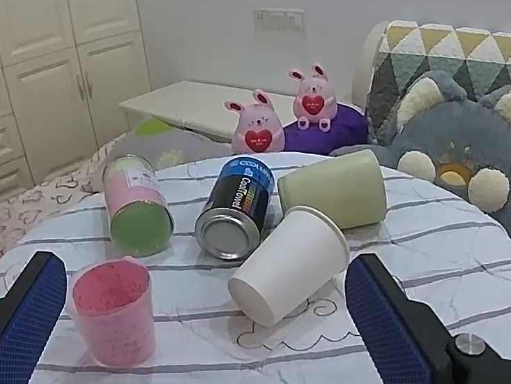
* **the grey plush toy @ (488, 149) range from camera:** 78 centimetres
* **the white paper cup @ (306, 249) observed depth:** 33 centimetres
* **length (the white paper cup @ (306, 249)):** 10 centimetres
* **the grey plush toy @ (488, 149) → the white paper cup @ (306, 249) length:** 70 centimetres
